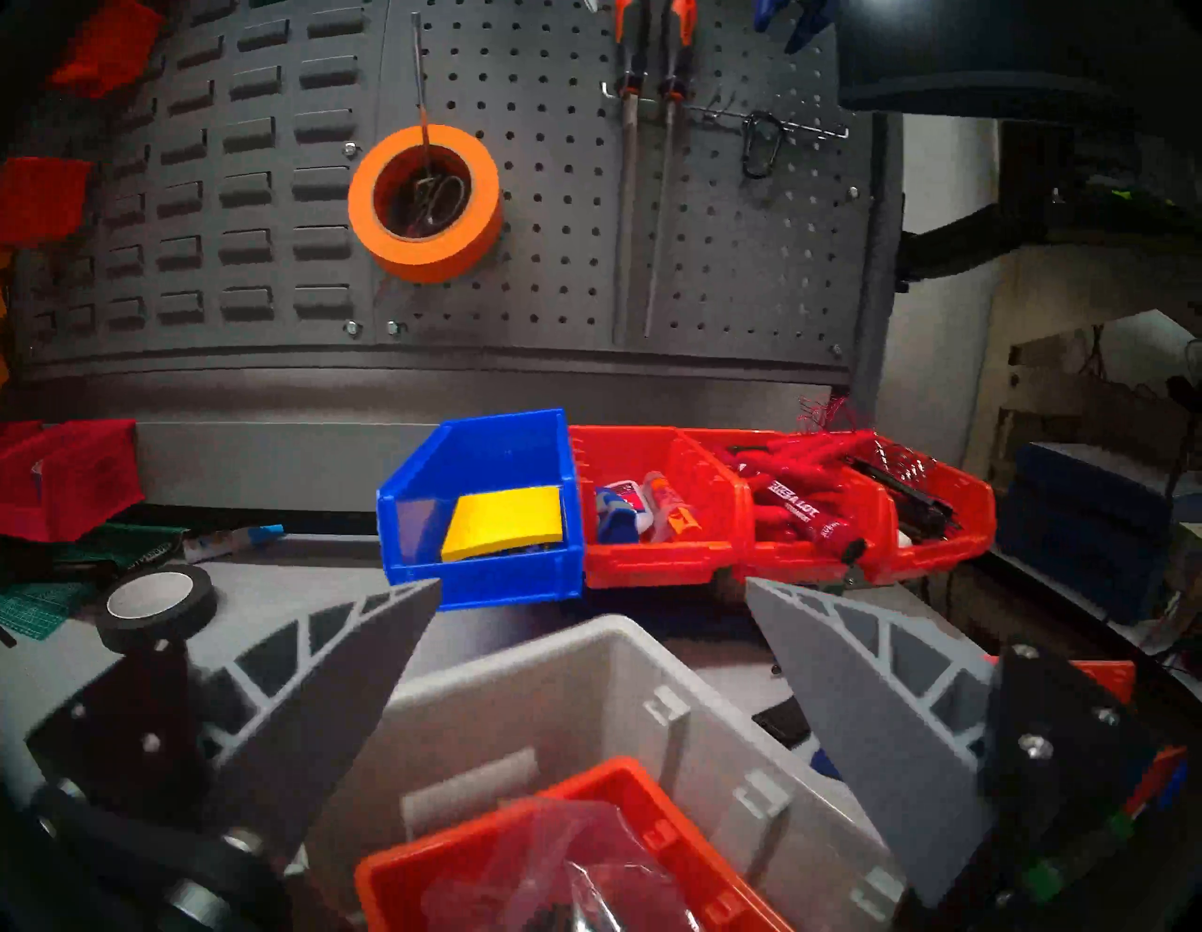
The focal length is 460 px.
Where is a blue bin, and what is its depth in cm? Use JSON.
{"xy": [503, 451], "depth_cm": 39.7}
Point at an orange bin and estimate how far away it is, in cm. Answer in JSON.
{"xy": [394, 878], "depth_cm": 11.9}
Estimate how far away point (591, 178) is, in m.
0.373
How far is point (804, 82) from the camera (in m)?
0.360
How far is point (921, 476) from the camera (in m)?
0.358
